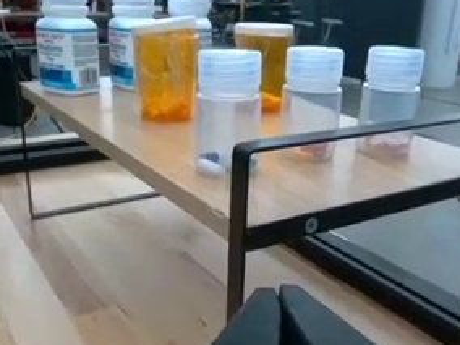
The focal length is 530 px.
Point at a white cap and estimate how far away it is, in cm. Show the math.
Pixel: (311, 63)
Opposite edges: (285, 69), (342, 69)
Span in the image = 342 − 285 = 57 px
True span ≈ 3.2 cm
Distance = focal length × true span / span in the image = 530 × 3.2 / 57 = 29.8 cm
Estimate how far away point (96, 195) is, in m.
0.633
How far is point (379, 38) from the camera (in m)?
3.566
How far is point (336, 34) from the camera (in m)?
3.613
